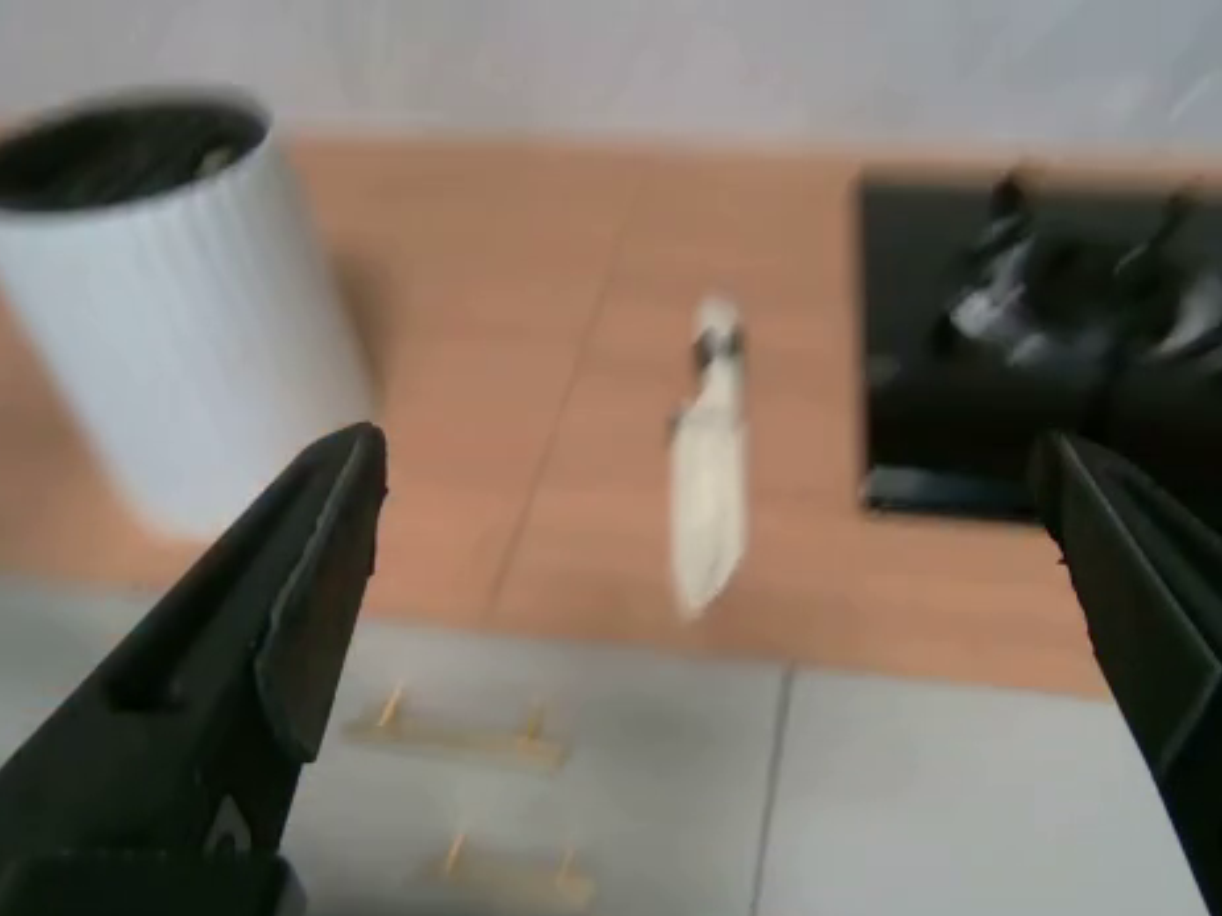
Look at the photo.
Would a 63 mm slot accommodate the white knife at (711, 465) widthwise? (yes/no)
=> Yes
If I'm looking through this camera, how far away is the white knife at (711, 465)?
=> 508 mm
